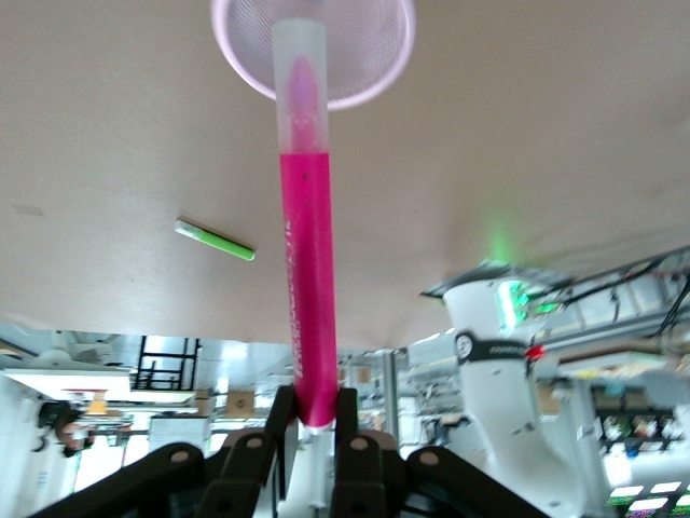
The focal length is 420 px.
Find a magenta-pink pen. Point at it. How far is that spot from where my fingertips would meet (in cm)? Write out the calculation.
Where the fingertips would meet: at (320, 412), depth ≈ 16.4 cm
Magenta-pink pen: at (298, 38), depth ≈ 11.4 cm
Ahead = object depth - fingertip depth = 11.4 - 16.4 = -5.0 cm
Right of the fingertips ≈ -0.3 cm
Down from the fingertips ≈ -12.1 cm
Straight-line distance = √(ahead² + right² + down²) = √((-5.0)² + (-0.3)² + (-12.1)²) = 13.1 cm
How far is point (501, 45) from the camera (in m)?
0.30
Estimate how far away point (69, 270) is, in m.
0.70
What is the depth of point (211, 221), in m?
0.55
